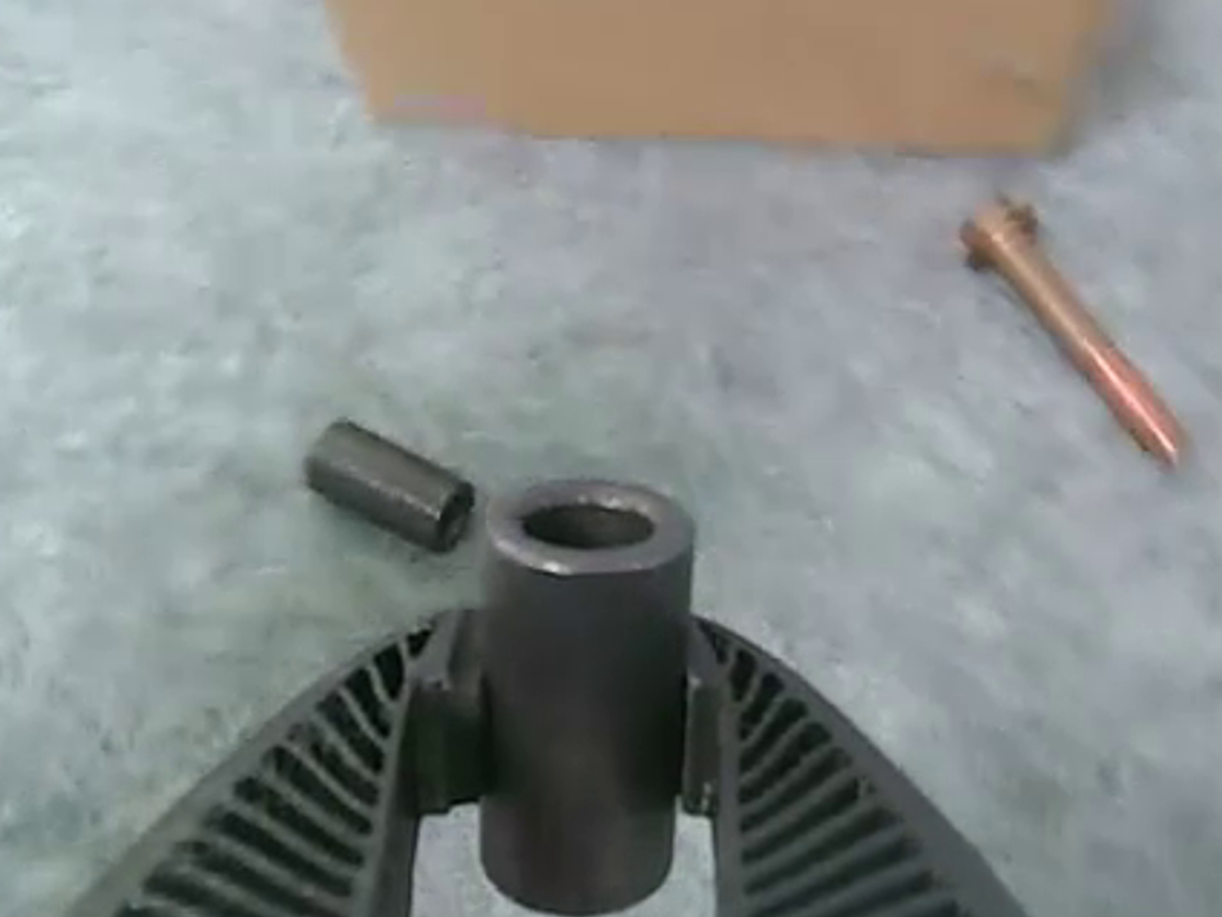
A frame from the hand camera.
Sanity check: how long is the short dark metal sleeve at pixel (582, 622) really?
It's about 4.2 centimetres long.

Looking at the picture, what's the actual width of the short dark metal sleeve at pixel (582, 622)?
It's about 1.9 centimetres across.

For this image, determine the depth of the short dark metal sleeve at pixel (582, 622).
Roughly 11.5 centimetres from the viewpoint.

